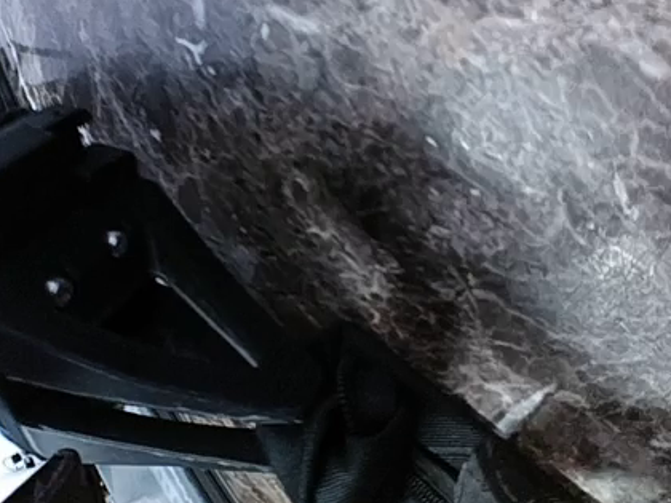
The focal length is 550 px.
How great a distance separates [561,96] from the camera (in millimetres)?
71

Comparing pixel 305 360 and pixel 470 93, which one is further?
pixel 305 360

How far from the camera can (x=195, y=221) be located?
0.175 meters

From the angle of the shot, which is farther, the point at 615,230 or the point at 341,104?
the point at 341,104

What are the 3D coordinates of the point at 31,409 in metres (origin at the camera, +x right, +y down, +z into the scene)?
(-0.078, 0.043, 0.123)

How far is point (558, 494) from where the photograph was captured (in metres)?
0.089

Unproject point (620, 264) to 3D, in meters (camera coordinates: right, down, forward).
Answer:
(0.041, 0.002, 0.071)

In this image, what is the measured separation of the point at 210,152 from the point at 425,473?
4.06 inches

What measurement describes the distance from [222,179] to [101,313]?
0.051 m

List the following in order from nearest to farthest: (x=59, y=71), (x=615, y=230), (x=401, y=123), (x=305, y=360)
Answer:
(x=615, y=230)
(x=401, y=123)
(x=305, y=360)
(x=59, y=71)

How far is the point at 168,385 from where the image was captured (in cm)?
10.7

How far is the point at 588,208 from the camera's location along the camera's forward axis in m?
0.073

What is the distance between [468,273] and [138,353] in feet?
0.229

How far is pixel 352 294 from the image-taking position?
12.2 cm

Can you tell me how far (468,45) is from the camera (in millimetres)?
79

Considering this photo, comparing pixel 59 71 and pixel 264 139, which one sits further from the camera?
pixel 59 71

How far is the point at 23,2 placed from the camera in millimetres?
305

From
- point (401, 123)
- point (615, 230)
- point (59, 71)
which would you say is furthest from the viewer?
point (59, 71)

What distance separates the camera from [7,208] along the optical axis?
0.116 metres

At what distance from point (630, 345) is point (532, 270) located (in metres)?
0.020

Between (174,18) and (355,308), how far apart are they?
0.100 meters

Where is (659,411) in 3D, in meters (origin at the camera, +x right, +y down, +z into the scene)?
(0.050, 0.025, 0.072)
